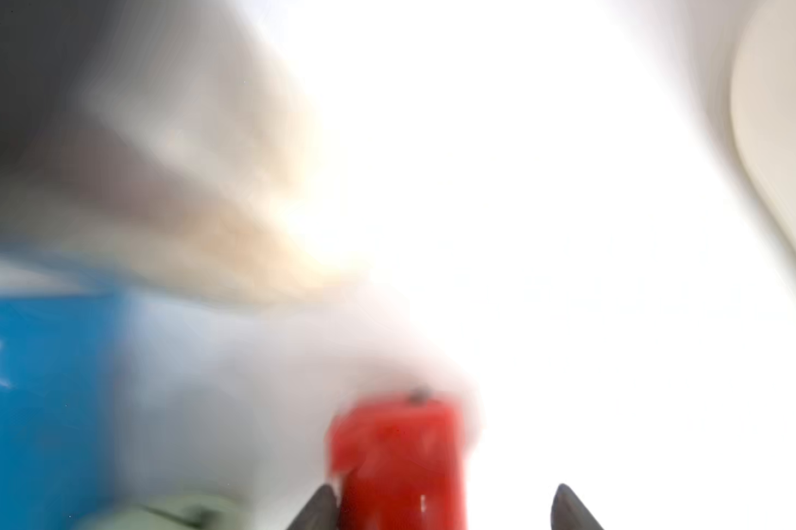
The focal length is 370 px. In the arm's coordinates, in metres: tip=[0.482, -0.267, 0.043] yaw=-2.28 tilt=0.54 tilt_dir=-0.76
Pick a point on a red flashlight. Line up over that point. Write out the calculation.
Red flashlight: at (402, 510)
Spot straight below the gripper: (442, 498)
Error right in the image ~ -0.010 m
Error up in the image ~ 0.002 m
Image right, in the arm's axes = (cos(yaw), sin(yaw)) = (cos(-2.28), sin(-2.28)) = (-0.651, -0.759)
Image up, in the arm's axes = (-sin(yaw), cos(yaw)) = (0.759, -0.651)
Move = error right * image right + error up * image up = -0.010 * (-0.651, -0.759) + 0.002 * (0.759, -0.651) = (0.008, 0.006) m
Target = tip + move = (0.482, -0.267) + (0.008, 0.006) = (0.490, -0.261) m
Length of the move = sqrt(0.008**2 + 0.006**2) = 0.010 m
Already lined up (within 0.02 m)? 0.010 < 0.02, so yes
